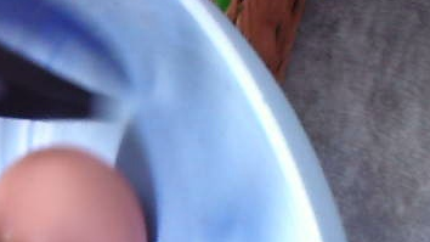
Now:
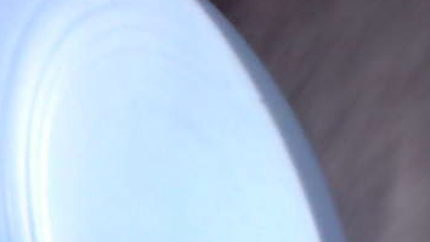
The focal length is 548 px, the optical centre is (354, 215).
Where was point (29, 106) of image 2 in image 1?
out of view
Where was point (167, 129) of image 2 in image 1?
out of view
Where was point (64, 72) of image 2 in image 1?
out of view
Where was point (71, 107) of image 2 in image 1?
out of view
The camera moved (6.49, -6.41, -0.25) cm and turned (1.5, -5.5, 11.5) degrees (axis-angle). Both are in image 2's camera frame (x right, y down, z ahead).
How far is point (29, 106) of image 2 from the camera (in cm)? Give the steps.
Match in image 1: out of view, so can't triangulate
Estimated depth ~ 19.3 cm
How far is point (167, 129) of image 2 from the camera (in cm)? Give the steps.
Match in image 1: out of view, so can't triangulate
Estimated depth ~ 15.3 cm
